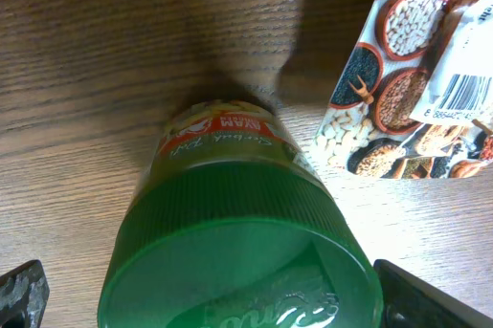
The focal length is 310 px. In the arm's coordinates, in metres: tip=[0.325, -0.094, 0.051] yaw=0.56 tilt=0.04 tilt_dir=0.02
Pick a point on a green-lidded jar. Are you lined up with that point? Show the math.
Green-lidded jar: at (238, 262)
Spot straight below the gripper: (205, 179)
Offset right in the image ≈ 0.005 m
Offset up in the image ≈ 0.027 m, ignoring height (the point only appears below the landing spot because of the viewpoint)
Image right, in the arm's axes = (cos(yaw), sin(yaw)) = (cos(0.56), sin(0.56)) = (0.847, 0.531)
Image up, in the arm's axes = (-sin(yaw), cos(yaw)) = (-0.531, 0.847)
Move = offset right * image right + offset up * image up = 0.005 * (0.847, 0.531) + 0.027 * (-0.531, 0.847) = (-0.010, 0.026) m
New position = tip + move = (0.325, -0.094) + (-0.010, 0.026) = (0.315, -0.068) m
Length of the move = sqrt((-0.010)^2 + 0.026^2) = 0.028 m
Lined up (within 0.02 m)? 0.028 >= 0.02, so no
